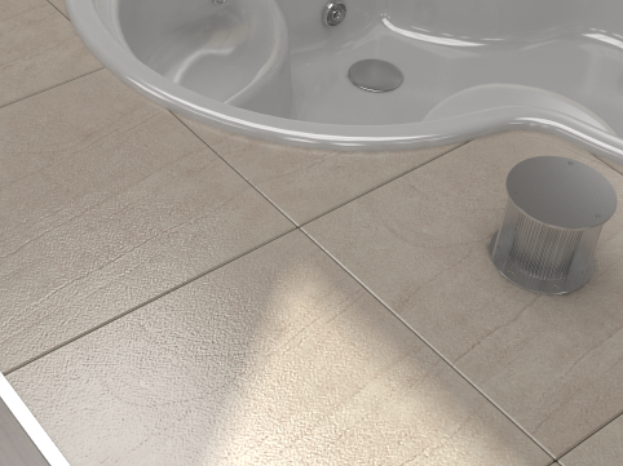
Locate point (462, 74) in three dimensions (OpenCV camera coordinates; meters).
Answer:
(0.40, -0.43, 3.12)

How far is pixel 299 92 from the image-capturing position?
2991 millimetres

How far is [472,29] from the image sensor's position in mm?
3189

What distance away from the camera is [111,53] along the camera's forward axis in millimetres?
1945

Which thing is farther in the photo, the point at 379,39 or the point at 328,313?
the point at 379,39

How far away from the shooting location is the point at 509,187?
160cm

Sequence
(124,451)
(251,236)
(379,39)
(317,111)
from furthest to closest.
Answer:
(379,39) → (317,111) → (251,236) → (124,451)

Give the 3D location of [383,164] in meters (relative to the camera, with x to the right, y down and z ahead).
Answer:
(0.11, -0.11, 1.82)

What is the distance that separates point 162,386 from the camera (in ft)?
4.81

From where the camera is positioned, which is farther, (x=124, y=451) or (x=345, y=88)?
(x=345, y=88)

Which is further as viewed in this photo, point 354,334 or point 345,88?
point 345,88

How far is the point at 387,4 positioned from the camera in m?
3.23

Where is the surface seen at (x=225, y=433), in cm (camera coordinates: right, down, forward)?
(-11, 25, 142)

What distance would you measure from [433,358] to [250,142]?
498mm

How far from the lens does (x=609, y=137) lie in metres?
1.89

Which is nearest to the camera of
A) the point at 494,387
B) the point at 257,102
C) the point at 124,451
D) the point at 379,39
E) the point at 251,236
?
the point at 124,451

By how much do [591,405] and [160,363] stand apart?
55 centimetres

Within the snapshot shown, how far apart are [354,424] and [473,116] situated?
0.65 metres

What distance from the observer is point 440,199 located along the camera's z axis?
1.77 metres

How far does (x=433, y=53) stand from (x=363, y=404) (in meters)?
1.86

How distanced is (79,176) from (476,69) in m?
1.65

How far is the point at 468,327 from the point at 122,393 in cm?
48

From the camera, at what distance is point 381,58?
10.3ft
